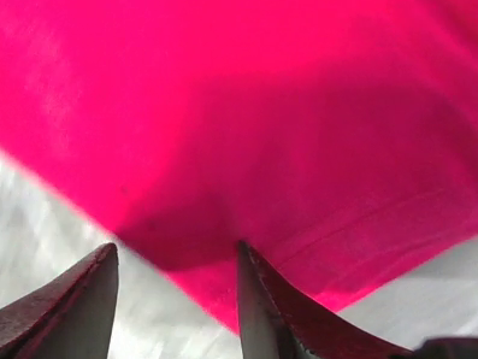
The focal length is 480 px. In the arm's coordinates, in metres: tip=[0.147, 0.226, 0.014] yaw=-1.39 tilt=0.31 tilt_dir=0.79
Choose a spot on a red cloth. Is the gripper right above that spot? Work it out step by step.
Red cloth: pixel (329, 89)
Spot straight below the gripper: (179, 246)
Gap right in the picture ≈ 0.039 m
Gap up in the picture ≈ 0.056 m
Picture right, in the arm's axes = (cos(yaw), sin(yaw)) = (cos(-1.39), sin(-1.39)) = (0.180, -0.984)
Picture up, in the arm's axes = (-sin(yaw), cos(yaw)) = (0.984, 0.180)
Move = gap right × picture right + gap up × picture up = 0.039 × (0.180, -0.984) + 0.056 × (0.984, 0.180) = (0.062, -0.028) m
New position = tip + move = (0.147, 0.226) + (0.062, -0.028) = (0.209, 0.198) m
Distance to move = √(0.062² + (-0.028)²) = 0.068 m
Lined up (within 0.02 m)? 0.068 ≥ 0.02, so no
